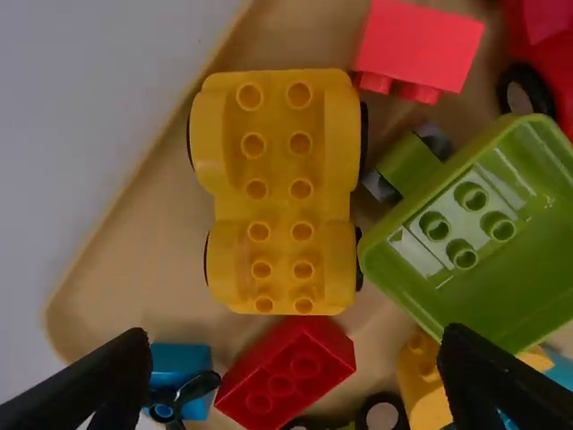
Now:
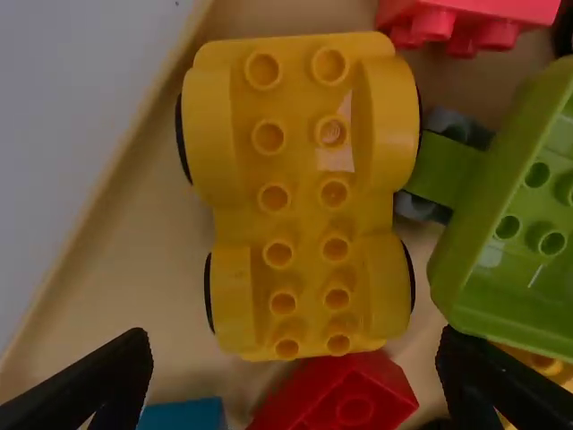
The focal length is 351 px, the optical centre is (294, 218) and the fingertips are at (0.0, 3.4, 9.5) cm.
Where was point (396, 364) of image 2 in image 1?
[348, 337]
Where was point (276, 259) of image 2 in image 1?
[256, 235]
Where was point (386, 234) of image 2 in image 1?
[340, 223]
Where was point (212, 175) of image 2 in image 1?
[209, 170]
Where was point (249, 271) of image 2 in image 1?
[236, 243]
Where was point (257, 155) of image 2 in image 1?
[244, 158]
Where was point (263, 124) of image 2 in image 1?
[249, 136]
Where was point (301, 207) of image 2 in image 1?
[276, 198]
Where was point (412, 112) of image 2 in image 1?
[356, 133]
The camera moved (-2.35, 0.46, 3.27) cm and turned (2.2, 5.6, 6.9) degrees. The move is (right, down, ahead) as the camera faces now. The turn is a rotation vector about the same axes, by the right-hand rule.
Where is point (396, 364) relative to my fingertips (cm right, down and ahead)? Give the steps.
In image 1: (348, 337)
Lens distortion: small
Without the rotation = (348, 337) rotated by (-2.2, -5.6, -6.9) degrees = (329, 345)
Shift in x = 329 - 396 = -67 px
Pixels from centre = 329 - 294 = 35 px
Depth = (focal length · move right - pixels from centre · move ahead) / shift = (351 · (-2.35) - 35 · 3.27) / (-67) = (-824.85 - 114.45) / (-67) = -939.3 / (-67) = 14.0 cm
Right of the camera = (x - centre x) · depth / focal length = (396 - 294) · 14.0 / 351 = 4.1 cm
Down from the camera = (y - centre y) · depth / focal length = (364 - 218) · 14.0 / 351 = 5.8 cm
Offset = (right, down, depth) - fingertips = (4.1, 5.8, 14.0) - (0.0, 3.4, 9.5) = (4.1, 2.4, 4.5) cm
Between the fingers? no
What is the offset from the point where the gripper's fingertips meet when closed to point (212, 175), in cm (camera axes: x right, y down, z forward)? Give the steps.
In image 1: (209, 170)
Lens distortion: small
Without the rotation = (209, 170) rotated by (-2.2, -5.6, -6.9) degrees = (168, 195)
Shift in x = 168 - 212 = -44 px
Pixels from centre = 168 - 294 = -126 px
Depth = (focal length · move right - pixels from centre · move ahead) / shift = (351 · (-2.35) - (-126) · 3.27) / (-44) = (-824.85 - (-412.02)) / (-44) = -412.83 / (-44) = 9.4 cm
Right of the camera = (x - centre x) · depth / focal length = (212 - 294) · 9.4 / 351 = -2.2 cm
Down from the camera = (y - centre y) · depth / focal length = (175 - 218) · 9.4 / 351 = -1.2 cm
Offset = (right, down, depth) - fingertips = (-2.2, -1.2, 9.4) - (0.0, 3.4, 9.5) = (-2.2, -4.6, -0.1) cm
Between the fingers? no
